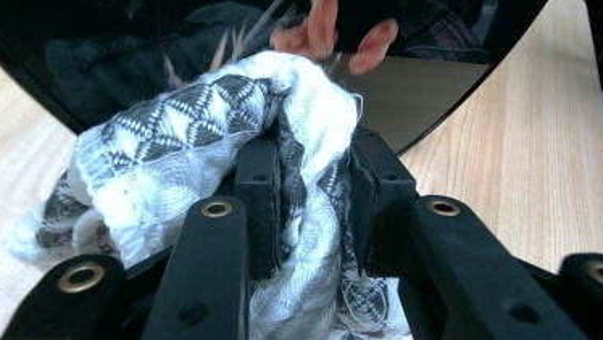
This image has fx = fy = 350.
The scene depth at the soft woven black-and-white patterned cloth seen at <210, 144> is 8.4 cm.
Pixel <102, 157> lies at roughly 7.7 cm from the camera.
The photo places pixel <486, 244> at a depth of 6.6 cm.
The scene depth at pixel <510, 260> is 6.2 cm.
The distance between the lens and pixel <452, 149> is 21.1 cm.
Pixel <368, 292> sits 8.9 cm from the camera.
